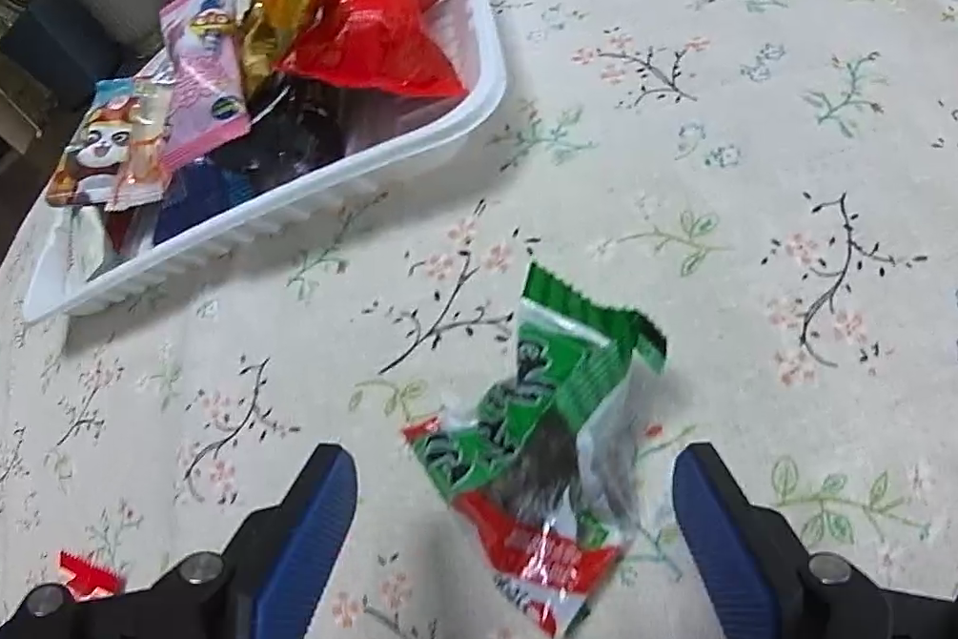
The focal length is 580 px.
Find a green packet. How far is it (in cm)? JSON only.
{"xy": [539, 465], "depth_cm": 12.9}
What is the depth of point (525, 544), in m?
0.129
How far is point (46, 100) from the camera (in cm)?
212.7
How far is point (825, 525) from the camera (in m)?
0.115
